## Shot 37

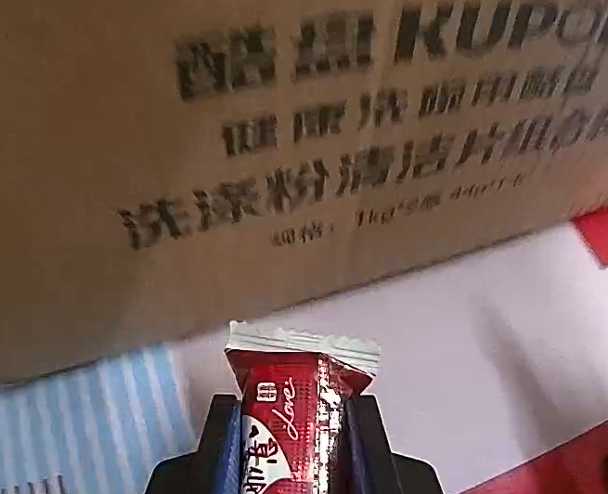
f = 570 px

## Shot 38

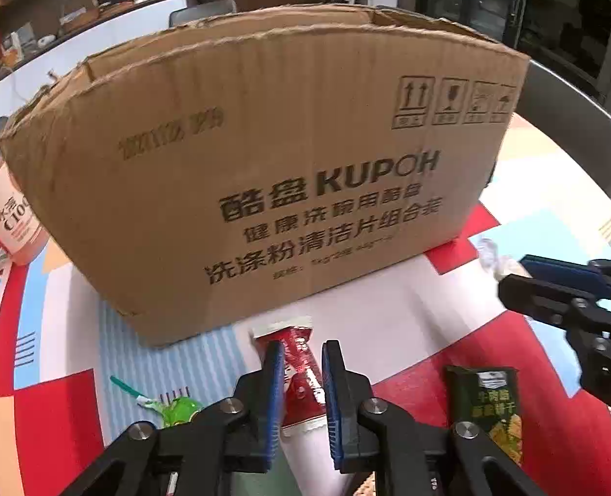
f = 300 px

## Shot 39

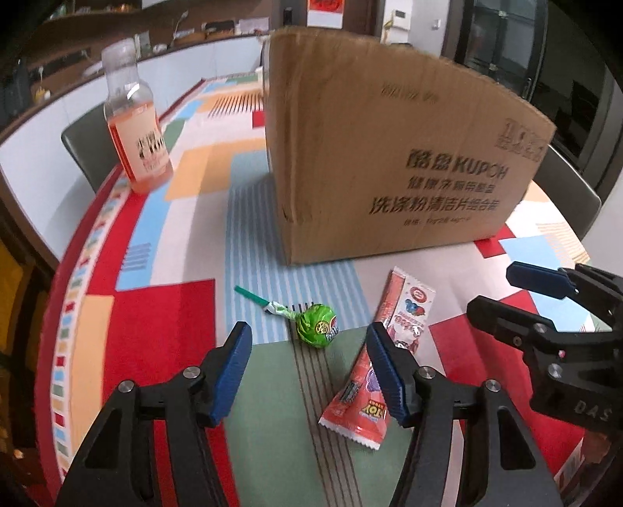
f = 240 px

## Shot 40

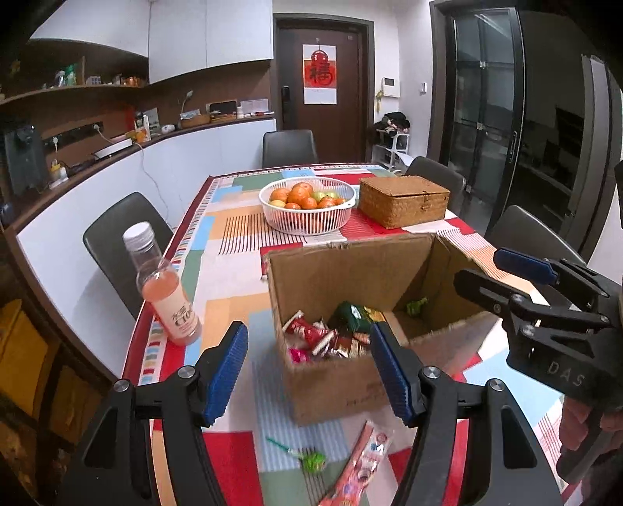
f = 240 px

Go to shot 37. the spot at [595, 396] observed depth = 0.153m.
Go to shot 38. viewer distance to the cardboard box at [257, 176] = 0.103m.
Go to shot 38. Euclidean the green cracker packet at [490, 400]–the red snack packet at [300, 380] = 0.110m.
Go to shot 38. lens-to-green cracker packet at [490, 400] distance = 0.130m.
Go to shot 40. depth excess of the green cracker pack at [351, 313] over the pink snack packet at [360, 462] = 0.111m.
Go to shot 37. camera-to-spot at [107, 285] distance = 0.120m.
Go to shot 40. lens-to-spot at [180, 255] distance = 0.499m.
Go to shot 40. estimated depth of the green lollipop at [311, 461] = 0.188m.
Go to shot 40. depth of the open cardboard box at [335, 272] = 0.289m.
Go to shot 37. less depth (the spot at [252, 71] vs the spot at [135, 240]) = The spot at [252, 71].
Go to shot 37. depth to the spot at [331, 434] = 0.113m.
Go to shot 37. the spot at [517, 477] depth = 0.139m.
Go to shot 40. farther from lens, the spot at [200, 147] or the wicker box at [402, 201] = The spot at [200, 147].
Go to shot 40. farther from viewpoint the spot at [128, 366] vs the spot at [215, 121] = The spot at [215, 121].
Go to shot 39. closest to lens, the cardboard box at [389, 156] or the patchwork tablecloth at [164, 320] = The cardboard box.
